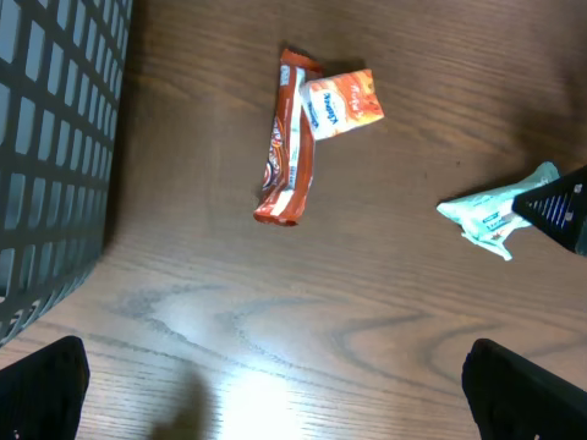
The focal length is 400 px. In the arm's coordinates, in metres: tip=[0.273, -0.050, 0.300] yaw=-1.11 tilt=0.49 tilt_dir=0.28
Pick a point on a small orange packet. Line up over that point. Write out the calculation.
Small orange packet: at (290, 157)
Spot straight below the gripper: (243, 261)
Gap right in the picture ~ 0.042 m
Gap up in the picture ~ 0.101 m
Picture right, in the arm's axes = (cos(yaw), sin(yaw)) = (cos(-1.11), sin(-1.11)) = (0.445, -0.896)
Picture up, in the arm's axes = (-sin(yaw), cos(yaw)) = (0.896, 0.445)
Move = gap right * picture right + gap up * picture up = 0.042 * (0.445, -0.896) + 0.101 * (0.896, 0.445) = (0.109, 0.007) m
Goal = tip + move = (0.273, -0.050) + (0.109, 0.007) = (0.382, -0.043) m
Distance to move = sqrt(0.109**2 + 0.007**2) = 0.109 m
Lined up before the move (within 0.02 m)? 0.109 >= 0.02, so no
